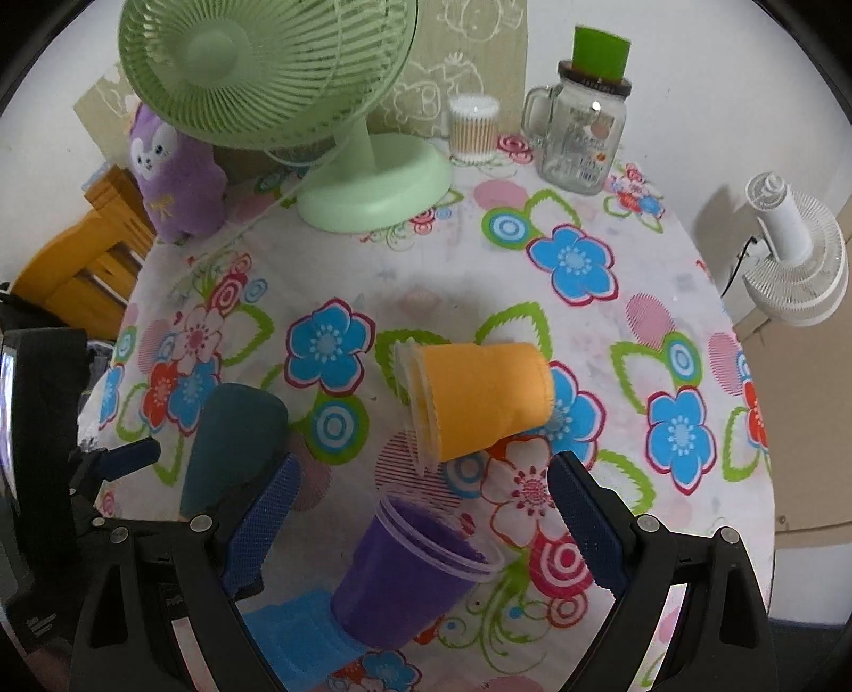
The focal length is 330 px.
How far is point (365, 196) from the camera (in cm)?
28.7
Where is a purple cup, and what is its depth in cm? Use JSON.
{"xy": [410, 574], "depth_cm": 12.5}
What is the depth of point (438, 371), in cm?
15.9
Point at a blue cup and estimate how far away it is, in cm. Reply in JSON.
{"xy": [298, 633], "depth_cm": 12.4}
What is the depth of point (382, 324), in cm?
25.0
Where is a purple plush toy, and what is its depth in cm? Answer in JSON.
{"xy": [176, 170], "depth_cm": 24.1}
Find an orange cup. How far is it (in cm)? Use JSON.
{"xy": [479, 400], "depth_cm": 15.9}
